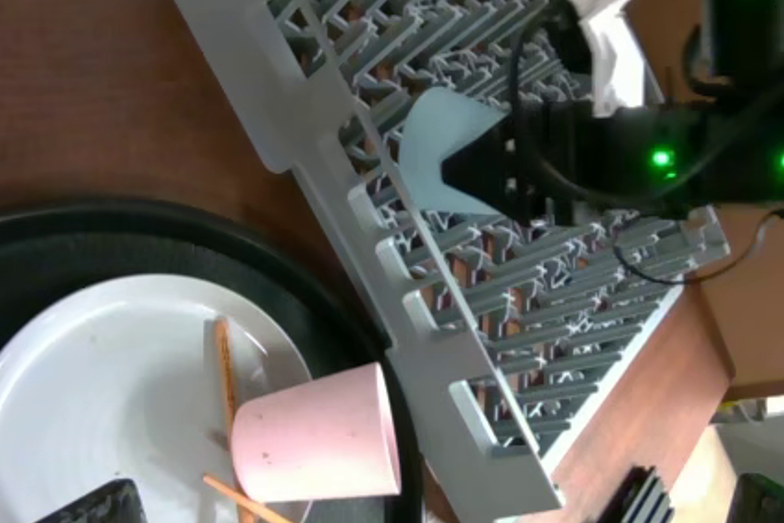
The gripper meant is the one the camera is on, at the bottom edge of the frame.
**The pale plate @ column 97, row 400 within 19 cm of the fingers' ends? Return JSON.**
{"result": false}

